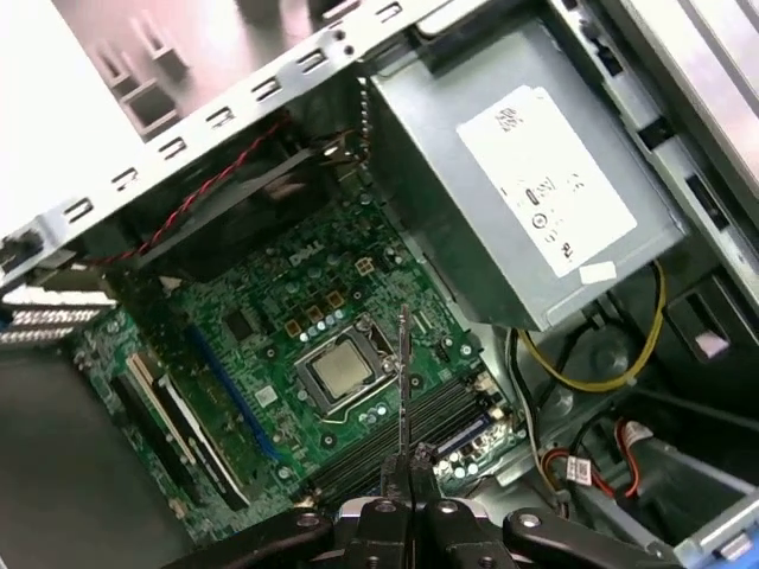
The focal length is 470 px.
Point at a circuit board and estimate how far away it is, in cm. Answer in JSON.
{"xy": [275, 350], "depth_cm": 33.9}
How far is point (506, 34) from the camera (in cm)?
20.5
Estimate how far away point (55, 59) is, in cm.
35.6
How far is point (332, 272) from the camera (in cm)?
34.2
